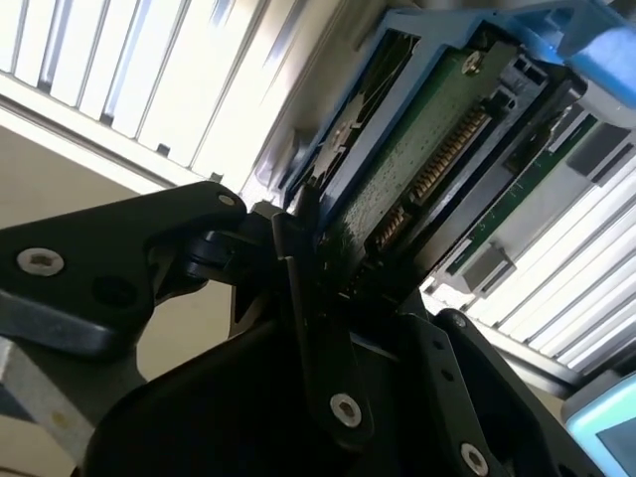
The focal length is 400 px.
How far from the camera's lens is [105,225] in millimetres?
81

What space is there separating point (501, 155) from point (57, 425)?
9.9 centimetres

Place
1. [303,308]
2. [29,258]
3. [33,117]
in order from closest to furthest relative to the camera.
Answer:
[29,258]
[303,308]
[33,117]

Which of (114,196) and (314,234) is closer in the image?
(314,234)

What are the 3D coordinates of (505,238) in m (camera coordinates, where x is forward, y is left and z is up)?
(0.301, -0.145, -0.002)

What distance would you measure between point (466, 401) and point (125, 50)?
10.69 inches

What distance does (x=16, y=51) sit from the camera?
9.80 inches

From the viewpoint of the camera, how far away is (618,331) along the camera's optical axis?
1.188ft

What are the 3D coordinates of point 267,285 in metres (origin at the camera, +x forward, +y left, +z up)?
(0.105, 0.013, -0.013)

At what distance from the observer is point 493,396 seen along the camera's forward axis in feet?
0.316

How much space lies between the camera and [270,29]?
23.9 centimetres

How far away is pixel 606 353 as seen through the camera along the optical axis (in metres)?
0.377

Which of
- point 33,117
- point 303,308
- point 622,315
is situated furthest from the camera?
point 622,315

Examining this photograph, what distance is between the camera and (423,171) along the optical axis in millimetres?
98

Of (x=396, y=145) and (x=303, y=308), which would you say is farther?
(x=396, y=145)

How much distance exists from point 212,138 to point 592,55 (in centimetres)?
24.1

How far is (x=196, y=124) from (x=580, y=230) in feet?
0.987

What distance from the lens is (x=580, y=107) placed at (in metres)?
0.231

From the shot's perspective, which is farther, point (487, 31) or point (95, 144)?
point (95, 144)

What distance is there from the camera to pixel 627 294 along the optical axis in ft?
1.114

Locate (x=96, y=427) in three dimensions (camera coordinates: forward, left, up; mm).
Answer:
(56, 31, -27)

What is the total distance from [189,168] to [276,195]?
67mm

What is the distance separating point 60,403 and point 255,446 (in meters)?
0.030
